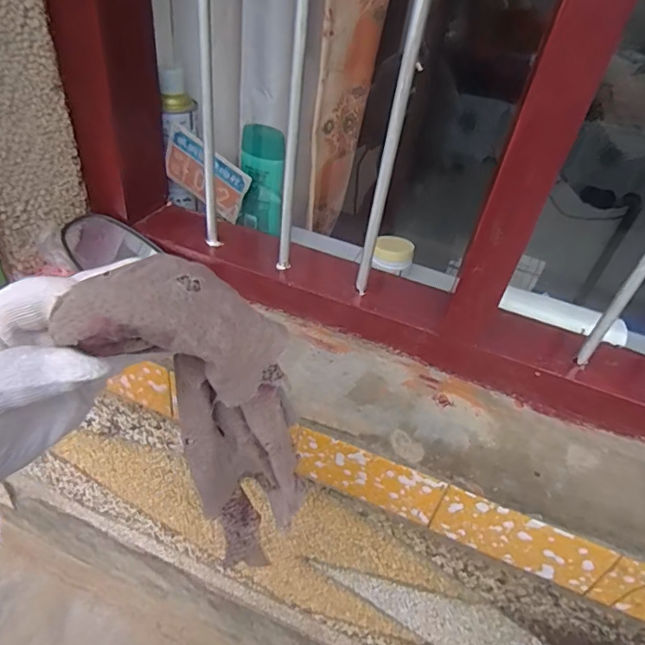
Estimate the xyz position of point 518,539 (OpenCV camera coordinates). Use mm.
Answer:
(183, 202, 455)

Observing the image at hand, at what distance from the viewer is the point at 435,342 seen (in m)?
0.539

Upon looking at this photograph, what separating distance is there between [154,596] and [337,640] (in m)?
0.564

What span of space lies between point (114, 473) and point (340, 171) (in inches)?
25.92

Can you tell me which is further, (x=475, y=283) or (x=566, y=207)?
(x=566, y=207)

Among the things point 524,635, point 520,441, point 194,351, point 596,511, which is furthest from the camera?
point 524,635

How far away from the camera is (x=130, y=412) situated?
714mm

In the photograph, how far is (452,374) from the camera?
0.549 m

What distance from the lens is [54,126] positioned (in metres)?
0.531

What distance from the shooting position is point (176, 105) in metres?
0.635

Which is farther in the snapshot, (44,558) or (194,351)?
(44,558)

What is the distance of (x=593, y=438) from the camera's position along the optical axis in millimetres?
503

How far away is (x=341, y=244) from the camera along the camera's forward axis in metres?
0.745

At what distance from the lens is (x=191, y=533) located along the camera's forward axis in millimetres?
888

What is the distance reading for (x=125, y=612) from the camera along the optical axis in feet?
4.100

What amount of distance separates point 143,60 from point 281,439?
0.476m

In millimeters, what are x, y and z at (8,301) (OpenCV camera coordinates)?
(-153, -10, 238)

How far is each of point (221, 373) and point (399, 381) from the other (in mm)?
302

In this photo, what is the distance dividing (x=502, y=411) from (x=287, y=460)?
276 millimetres

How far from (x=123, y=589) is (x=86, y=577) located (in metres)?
0.119

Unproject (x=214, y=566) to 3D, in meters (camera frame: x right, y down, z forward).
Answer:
(-0.209, 0.475, 0.947)

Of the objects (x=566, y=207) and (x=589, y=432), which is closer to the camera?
(x=589, y=432)

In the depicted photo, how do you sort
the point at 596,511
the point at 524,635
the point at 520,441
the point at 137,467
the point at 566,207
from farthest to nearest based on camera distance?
the point at 566,207
the point at 137,467
the point at 524,635
the point at 520,441
the point at 596,511
